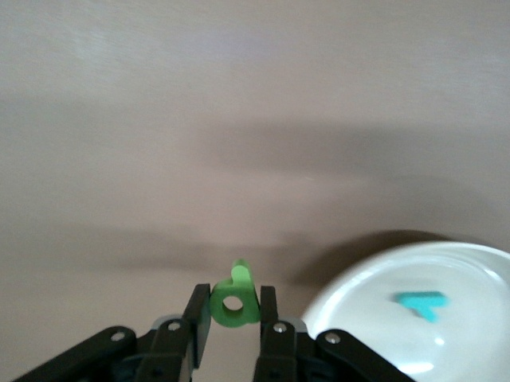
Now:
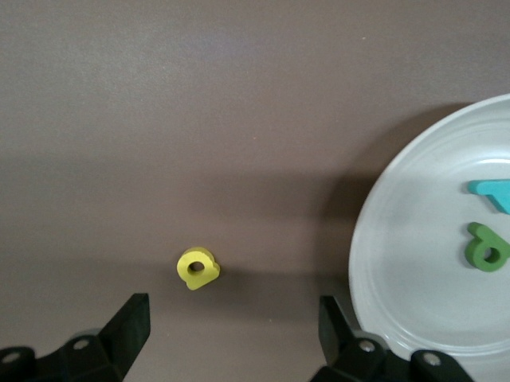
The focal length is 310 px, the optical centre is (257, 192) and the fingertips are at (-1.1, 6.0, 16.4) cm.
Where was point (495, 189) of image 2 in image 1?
[419, 303]
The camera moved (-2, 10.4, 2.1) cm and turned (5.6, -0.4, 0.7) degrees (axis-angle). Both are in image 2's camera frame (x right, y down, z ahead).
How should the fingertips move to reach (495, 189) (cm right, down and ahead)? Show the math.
Same point in image 1: (419, 303)
Lens distortion: small
Corrected for the turn = (419, 303) rotated by (-5.6, 0.4, -0.7) degrees = (430, 337)
Parallax in y = 337 − 189 = 148 px
Pixels from centre = 337 − 192 = 145 px
Depth = (focal length × move down − pixels from centre × move ahead) / parallax = (310 × 10.4 − 145 × 2.1) / 148 = (3224 − 304.5) / 148 = 2919.5 / 148 = 19.7 cm
Right of the camera ≈ 15.4 cm
Down from the camera ≈ -0.2 cm
Offset = (right, down, depth) − fingertips = (15.4, -0.2, 19.7) − (-1.1, 6.0, 16.4) = (16.5, -6.2, 3.3) cm
Between the fingers? no
